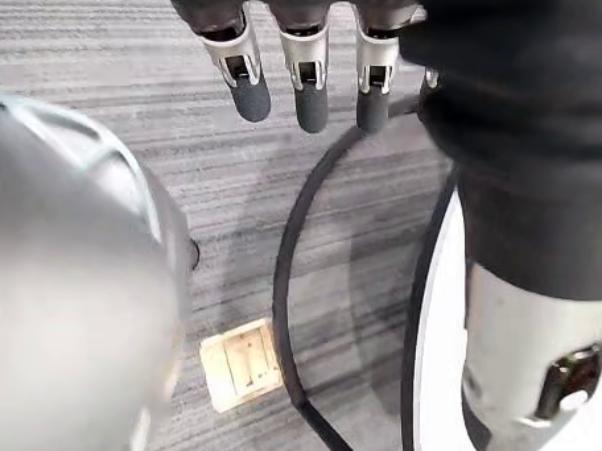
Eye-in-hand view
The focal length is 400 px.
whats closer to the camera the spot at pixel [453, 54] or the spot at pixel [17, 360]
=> The spot at pixel [453, 54].
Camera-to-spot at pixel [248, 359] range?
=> 59.3 centimetres.
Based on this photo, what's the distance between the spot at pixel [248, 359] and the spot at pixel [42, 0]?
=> 53.5 centimetres.
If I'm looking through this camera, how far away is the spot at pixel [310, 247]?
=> 63.0 centimetres.
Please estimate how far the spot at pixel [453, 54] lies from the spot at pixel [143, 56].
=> 60.1 centimetres.
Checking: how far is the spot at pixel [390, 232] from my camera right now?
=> 67.8 centimetres.
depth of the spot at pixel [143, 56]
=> 57.1 centimetres.
